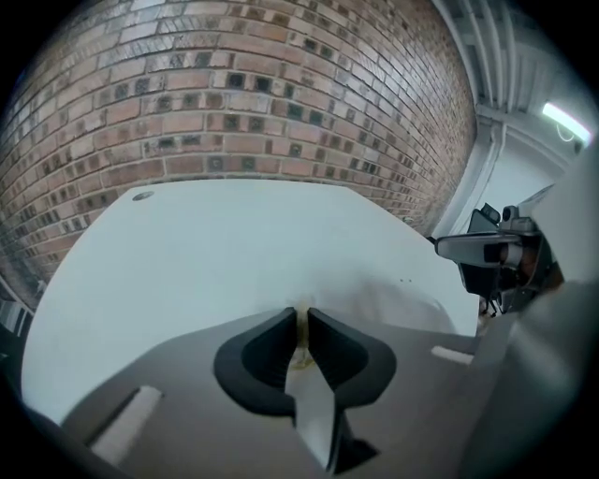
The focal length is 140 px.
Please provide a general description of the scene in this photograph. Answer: A wide-angle view shows a pair of black gripper fingers above a largely bare white tabletop. A brick wall stands behind the table, and dark mechanical equipment is visible on the right. White pipes and a lit tube light can be seen in the upper right.
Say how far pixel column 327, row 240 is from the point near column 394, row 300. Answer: They're about 13.0 cm apart.
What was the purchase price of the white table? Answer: The photograph cannot show that.
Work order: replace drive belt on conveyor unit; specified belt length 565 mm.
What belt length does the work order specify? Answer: The work order specifies a belt length of 565 mm.
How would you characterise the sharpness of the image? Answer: The image is somewhat soft, lacking crisp fine detail.
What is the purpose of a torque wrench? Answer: A torque wrench is used to tighten fasteners to a specified torque.
